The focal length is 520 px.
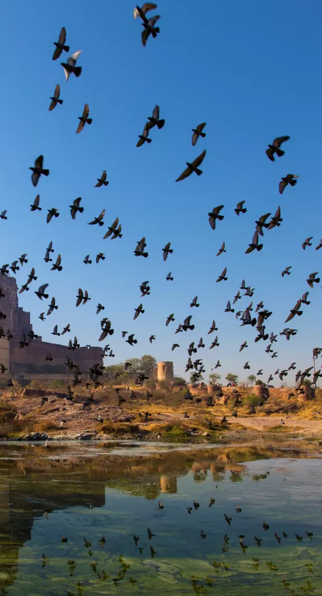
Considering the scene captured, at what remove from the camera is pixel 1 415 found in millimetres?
40105

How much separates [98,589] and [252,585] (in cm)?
256

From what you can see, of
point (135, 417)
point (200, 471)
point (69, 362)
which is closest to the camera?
point (69, 362)

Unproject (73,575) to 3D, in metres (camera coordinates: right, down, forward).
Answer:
(-1.52, 4.84, 9.18)

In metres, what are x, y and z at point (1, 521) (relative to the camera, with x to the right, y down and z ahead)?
(-3.92, 5.51, 12.93)

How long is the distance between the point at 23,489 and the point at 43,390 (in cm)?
4536

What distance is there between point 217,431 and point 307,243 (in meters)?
27.5

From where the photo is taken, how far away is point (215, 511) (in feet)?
46.6

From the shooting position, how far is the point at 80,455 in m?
27.2

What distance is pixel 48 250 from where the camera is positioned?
661 inches

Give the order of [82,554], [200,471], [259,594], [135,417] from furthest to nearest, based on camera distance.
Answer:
[135,417], [200,471], [82,554], [259,594]

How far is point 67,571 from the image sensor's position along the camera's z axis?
9.37 meters

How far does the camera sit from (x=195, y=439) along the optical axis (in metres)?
37.2

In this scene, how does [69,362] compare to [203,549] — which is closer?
[203,549]

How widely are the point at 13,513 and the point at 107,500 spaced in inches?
121

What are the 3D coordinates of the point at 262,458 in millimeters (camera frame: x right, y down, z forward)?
(4919, 7805, 25634)

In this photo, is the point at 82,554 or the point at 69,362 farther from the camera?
the point at 69,362

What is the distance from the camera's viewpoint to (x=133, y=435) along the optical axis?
40.1m

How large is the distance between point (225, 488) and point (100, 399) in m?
40.0

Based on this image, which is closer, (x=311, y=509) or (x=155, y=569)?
(x=155, y=569)

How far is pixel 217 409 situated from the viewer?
56.7 m

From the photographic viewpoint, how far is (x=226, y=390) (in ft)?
241

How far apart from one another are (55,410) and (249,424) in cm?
1767
